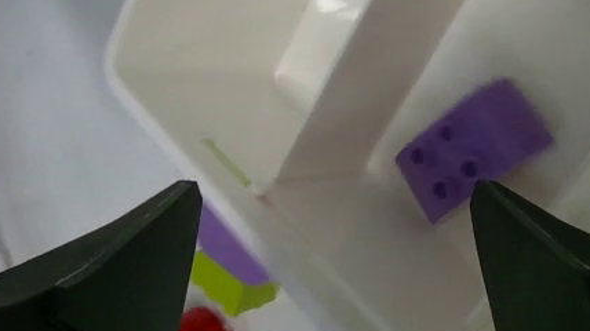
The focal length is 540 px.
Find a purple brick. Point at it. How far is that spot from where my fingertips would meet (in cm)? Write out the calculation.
Where the fingertips would meet: at (334, 194), depth ≈ 14.9 cm
Purple brick: at (473, 148), depth ≈ 20.7 cm
Forward = object depth - fingertip depth = 20.7 - 14.9 = 5.8 cm
Right of the fingertips ≈ 5.2 cm
Down from the fingertips ≈ -0.9 cm
Straight-line distance = √(forward² + right² + down²) = √(5.8² + 5.2² + (-0.9)²) = 7.8 cm
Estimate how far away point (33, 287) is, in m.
0.08
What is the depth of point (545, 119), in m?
0.21
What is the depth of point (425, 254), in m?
0.22
